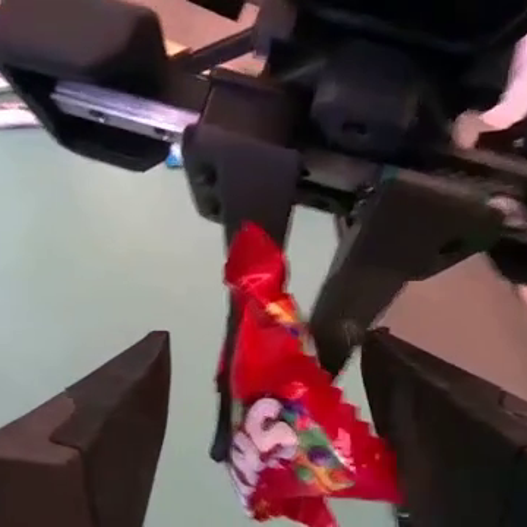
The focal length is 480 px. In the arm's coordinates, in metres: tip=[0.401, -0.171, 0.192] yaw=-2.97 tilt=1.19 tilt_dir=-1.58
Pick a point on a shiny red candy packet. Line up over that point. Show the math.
Shiny red candy packet: pixel (287, 425)
Where the gripper would land: (268, 350)
Gap right in the image ~ 0.001 m
Gap up in the image ~ -0.020 m
Image right, in the arm's axes = (cos(yaw), sin(yaw)) = (cos(-2.97), sin(-2.97)) = (-0.985, -0.171)
Image up, in the arm's axes = (-sin(yaw), cos(yaw)) = (0.171, -0.985)
Move = gap right * image right + gap up * image up = 0.001 * (-0.985, -0.171) + (-0.020) * (0.171, -0.985) = (-0.004, 0.020) m
New position = tip + move = (0.401, -0.171) + (-0.004, 0.020) = (0.397, -0.151) m
Distance to move = sqrt((-0.004)**2 + 0.020**2) = 0.02040 m
Lined up to begin with (within 0.02 m)? 0.02040 >= 0.02, so no
